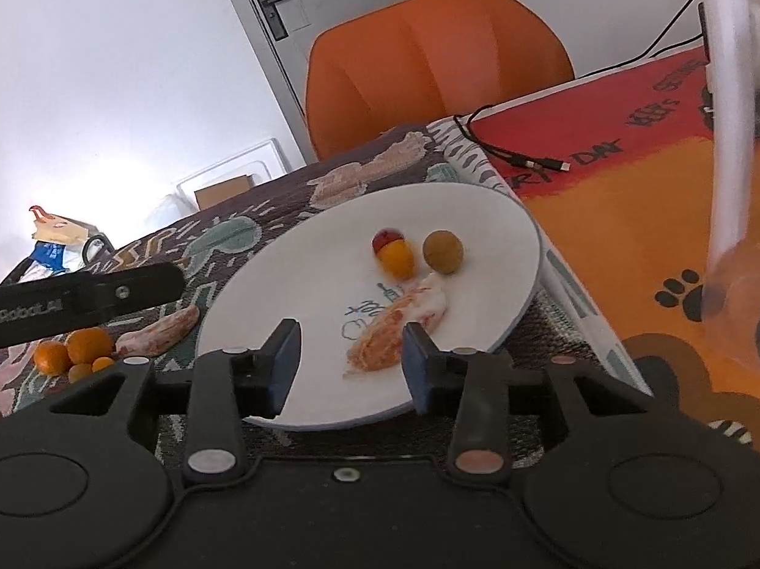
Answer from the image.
- To drag the yellow-green fruit located at x=443, y=251 away from the oranges located at x=88, y=344, should I pull it rightward in the picture?
- Yes.
- If I poke the right side of the oranges located at x=88, y=344, as seen in the image, does it move closer to the yellow-green fruit located at x=443, y=251?
- No.
- If the robot must leave behind whichever item appears nearer the bottom of the photo, which of the yellow-green fruit located at x=443, y=251 or the oranges located at x=88, y=344 does it take?
- The yellow-green fruit.
